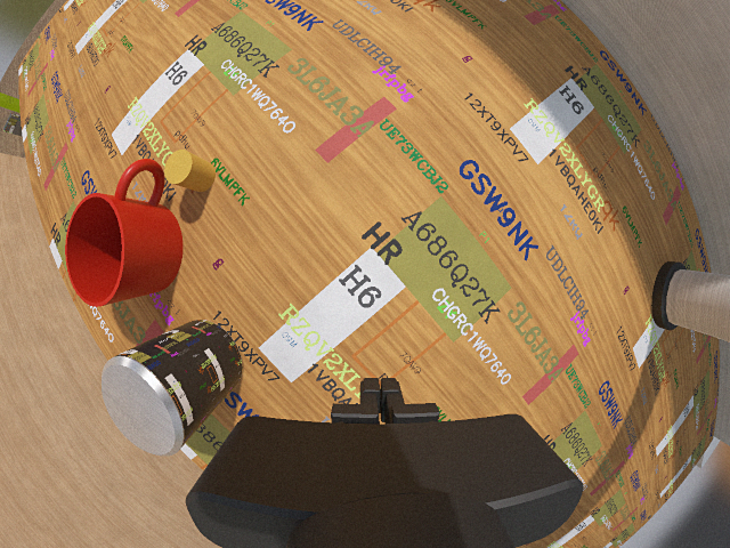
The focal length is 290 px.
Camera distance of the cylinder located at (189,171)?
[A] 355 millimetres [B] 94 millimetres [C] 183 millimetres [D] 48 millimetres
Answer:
[C]
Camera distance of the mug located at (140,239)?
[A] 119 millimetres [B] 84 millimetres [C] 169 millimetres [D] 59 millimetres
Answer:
[C]
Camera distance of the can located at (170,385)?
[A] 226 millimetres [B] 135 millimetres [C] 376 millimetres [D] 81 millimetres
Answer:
[B]
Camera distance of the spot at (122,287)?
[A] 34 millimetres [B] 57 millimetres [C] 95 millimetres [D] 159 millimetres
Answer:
[D]
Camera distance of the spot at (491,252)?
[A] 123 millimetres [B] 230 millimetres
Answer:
[B]
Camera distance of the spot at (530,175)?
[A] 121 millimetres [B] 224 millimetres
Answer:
[B]
